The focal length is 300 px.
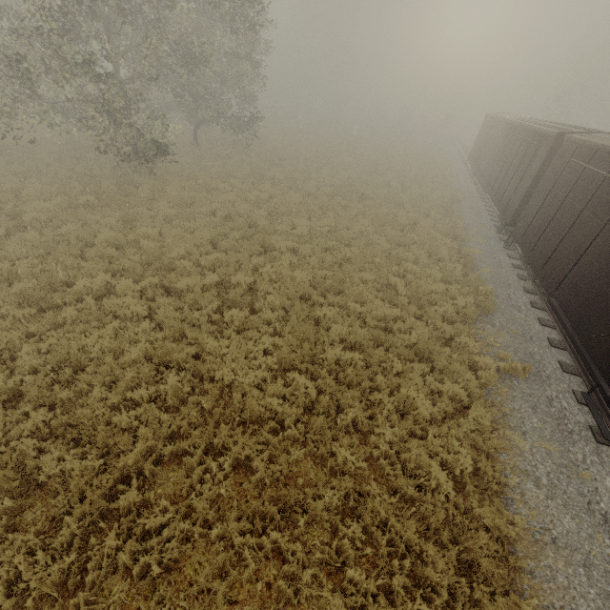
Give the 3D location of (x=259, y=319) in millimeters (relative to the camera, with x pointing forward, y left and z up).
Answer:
(8453, 1255, -409)

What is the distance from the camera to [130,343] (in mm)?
7348

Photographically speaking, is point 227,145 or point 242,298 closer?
point 242,298

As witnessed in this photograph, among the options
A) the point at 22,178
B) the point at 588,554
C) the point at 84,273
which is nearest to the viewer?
the point at 588,554

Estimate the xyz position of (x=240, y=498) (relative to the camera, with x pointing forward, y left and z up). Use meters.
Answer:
(5.17, 1.09, -3.29)

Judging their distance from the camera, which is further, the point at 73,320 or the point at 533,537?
the point at 73,320

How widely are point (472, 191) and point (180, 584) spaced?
88.7 ft

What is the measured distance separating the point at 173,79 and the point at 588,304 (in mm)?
23320

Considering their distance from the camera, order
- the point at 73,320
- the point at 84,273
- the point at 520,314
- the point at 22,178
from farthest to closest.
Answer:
the point at 22,178, the point at 520,314, the point at 84,273, the point at 73,320

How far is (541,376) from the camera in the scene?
7836 mm

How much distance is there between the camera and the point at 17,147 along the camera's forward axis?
17047 mm

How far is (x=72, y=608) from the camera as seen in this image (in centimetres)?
384

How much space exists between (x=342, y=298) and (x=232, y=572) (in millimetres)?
7042

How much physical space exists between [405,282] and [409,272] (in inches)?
58.1

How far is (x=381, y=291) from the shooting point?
431 inches

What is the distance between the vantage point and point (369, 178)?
76.0ft

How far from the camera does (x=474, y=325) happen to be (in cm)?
978

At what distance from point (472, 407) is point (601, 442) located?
2469 millimetres

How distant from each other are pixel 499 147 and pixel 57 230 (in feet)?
75.3

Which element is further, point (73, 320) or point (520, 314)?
point (520, 314)

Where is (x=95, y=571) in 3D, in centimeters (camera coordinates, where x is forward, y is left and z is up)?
(401, 275, -350)

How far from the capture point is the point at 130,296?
26.3ft
